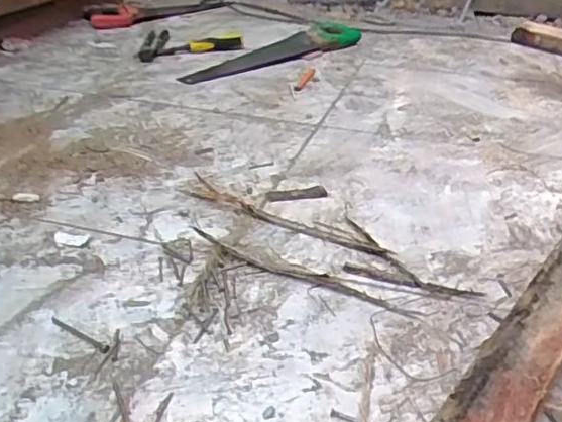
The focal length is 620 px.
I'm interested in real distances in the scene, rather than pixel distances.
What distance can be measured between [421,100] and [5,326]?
31.61 inches

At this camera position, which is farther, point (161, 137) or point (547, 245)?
point (161, 137)

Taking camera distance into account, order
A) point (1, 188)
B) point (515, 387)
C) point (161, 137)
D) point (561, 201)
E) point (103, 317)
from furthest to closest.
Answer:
point (161, 137) → point (561, 201) → point (1, 188) → point (103, 317) → point (515, 387)

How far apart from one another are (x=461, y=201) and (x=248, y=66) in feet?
1.827

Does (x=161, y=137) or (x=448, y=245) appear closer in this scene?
(x=448, y=245)

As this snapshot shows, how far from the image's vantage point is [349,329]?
21.29 inches

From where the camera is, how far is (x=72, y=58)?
107.3 centimetres

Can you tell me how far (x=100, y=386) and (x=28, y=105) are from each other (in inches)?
22.19

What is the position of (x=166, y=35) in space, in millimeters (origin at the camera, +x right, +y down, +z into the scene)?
(-221, -339, 1192)

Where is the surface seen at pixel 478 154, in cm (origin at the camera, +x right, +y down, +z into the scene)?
(28.6, -8.1, 88.7)

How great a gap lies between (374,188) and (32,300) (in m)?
0.422

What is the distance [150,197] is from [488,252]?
0.382 meters

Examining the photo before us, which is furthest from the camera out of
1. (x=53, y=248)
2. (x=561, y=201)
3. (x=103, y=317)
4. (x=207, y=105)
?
(x=207, y=105)

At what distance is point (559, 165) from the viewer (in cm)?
87.2

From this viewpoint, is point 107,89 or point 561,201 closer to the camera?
point 561,201

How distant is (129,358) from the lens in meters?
0.499

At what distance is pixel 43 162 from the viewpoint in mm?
760

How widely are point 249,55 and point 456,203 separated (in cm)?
61.0

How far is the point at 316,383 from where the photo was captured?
485 mm

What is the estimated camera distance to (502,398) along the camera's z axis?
430 mm

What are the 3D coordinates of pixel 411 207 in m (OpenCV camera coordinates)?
(0.156, -0.004, 0.739)

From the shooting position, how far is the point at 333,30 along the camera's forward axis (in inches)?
53.29

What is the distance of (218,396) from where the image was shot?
46.9cm
